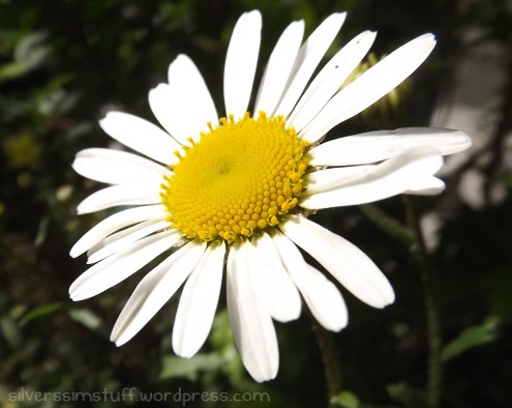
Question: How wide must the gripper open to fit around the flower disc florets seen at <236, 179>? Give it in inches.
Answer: 0.8 inches or so.

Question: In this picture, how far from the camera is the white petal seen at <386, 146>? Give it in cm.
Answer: It's roughly 11.5 centimetres from the lens.

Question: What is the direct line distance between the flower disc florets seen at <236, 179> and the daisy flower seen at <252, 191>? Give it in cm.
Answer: Straight line: 0.4 centimetres.

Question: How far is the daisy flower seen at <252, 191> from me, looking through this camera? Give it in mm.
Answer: Depth: 122 millimetres.

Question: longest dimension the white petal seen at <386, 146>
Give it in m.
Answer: Roughly 0.018 metres.

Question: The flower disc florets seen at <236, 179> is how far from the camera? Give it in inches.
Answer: Maybe 4.9 inches.

